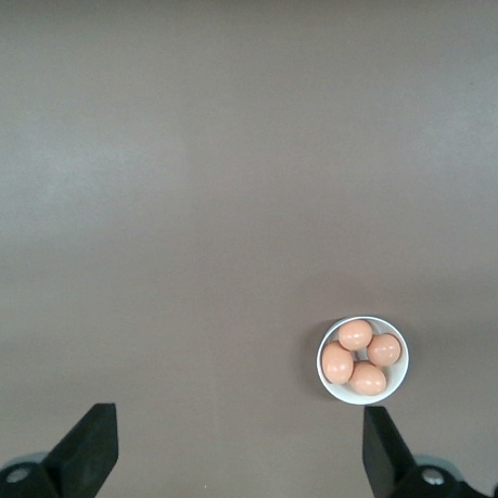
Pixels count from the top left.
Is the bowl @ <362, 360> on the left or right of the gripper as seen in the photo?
right
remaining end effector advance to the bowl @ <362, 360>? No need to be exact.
approximately 37 centimeters
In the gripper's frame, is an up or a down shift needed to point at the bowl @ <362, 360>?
down
